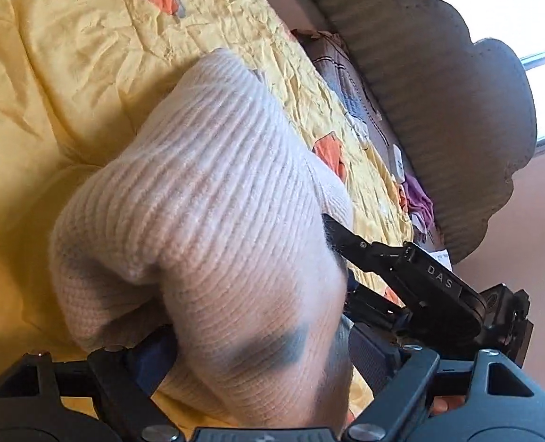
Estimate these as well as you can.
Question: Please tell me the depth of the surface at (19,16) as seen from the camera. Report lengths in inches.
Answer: Around 5.8 inches.

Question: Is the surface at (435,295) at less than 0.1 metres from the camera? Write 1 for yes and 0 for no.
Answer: 0

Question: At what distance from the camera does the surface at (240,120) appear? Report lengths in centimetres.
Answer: Around 15.2 centimetres.

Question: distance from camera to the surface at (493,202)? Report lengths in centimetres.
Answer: Around 181.3 centimetres.

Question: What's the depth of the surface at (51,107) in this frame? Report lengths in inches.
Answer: Around 6.3 inches.

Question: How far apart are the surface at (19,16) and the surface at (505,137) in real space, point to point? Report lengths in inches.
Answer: Around 76.3 inches.

